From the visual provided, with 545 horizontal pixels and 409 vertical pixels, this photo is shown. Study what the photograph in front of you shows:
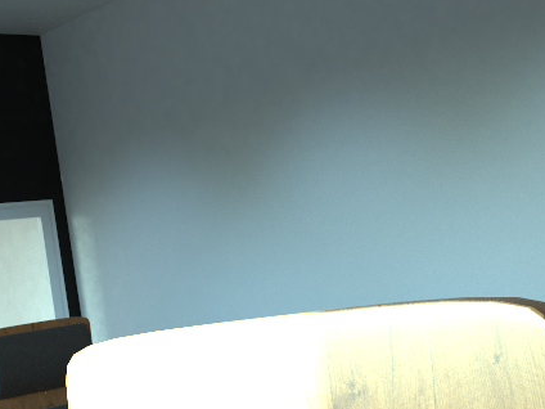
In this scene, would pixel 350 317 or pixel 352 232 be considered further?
pixel 352 232

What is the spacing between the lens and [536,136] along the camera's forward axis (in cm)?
710

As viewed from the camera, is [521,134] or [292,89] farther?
[292,89]

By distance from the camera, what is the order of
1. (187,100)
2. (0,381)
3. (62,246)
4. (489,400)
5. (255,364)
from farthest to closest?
(62,246) > (187,100) > (0,381) > (255,364) > (489,400)

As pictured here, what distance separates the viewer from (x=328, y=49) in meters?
8.17

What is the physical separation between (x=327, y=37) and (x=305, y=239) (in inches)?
58.1

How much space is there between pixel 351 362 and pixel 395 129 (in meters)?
7.25

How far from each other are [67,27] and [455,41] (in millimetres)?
4147

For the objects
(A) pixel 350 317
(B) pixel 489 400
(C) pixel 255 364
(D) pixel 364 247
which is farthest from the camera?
(D) pixel 364 247

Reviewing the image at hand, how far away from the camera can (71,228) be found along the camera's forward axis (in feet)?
34.0

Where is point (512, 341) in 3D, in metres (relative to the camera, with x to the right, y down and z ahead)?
(0.11, 0.07, 0.56)

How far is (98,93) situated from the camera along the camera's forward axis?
9982 mm

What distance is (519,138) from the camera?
7.18 meters

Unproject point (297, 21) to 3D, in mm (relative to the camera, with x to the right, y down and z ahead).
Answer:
(178, -1335, 8353)

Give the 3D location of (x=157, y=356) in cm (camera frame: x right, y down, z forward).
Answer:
(-8, 10, 74)

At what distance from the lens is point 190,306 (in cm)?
933

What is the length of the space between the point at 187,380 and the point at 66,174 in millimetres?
9841

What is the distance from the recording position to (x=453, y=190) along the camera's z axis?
24.7 feet

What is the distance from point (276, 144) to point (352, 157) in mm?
727

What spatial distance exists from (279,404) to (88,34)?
9645 mm

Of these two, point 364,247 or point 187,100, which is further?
point 187,100

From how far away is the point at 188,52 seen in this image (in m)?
9.16

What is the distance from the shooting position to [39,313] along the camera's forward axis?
33.0ft
